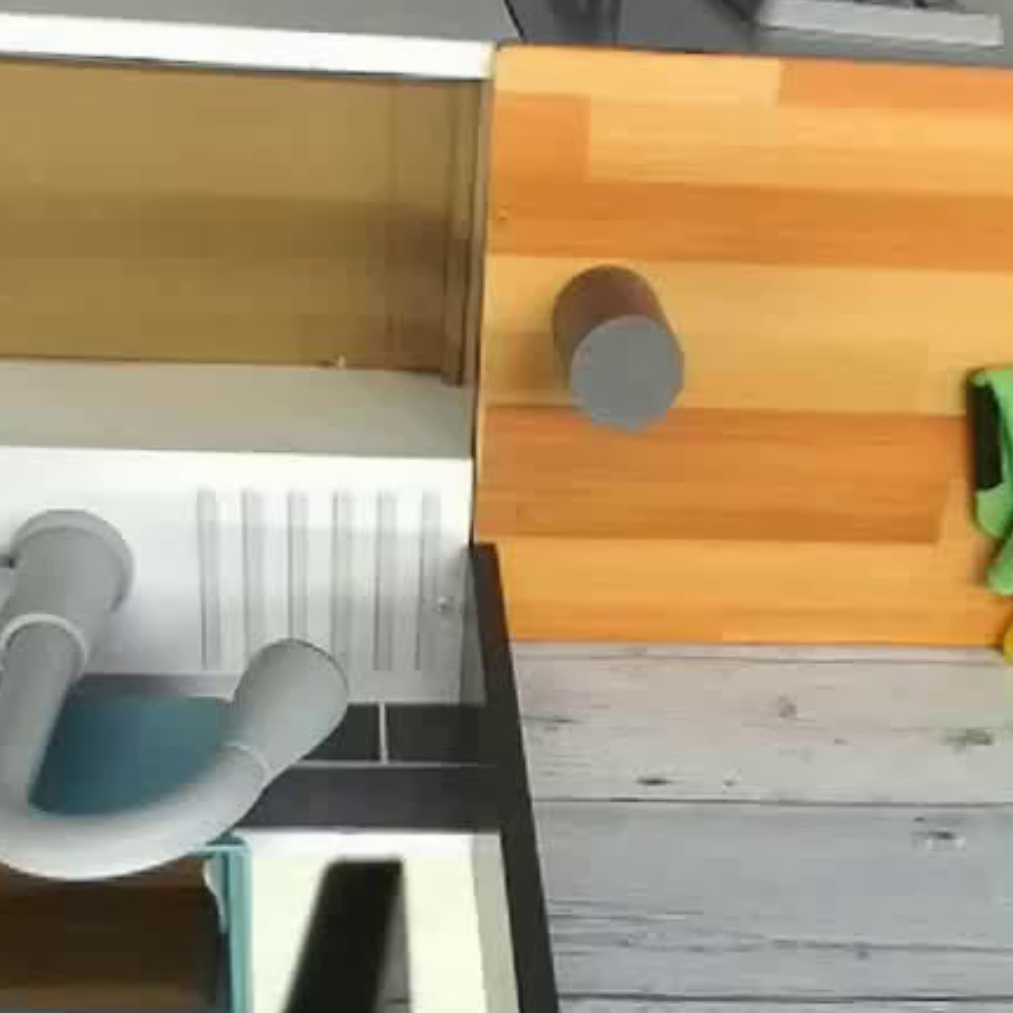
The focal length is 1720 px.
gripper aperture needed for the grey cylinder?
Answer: I'd estimate 43 mm.
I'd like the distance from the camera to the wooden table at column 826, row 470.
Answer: Roughly 717 mm.
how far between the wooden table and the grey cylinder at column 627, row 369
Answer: It comes to 132 mm.
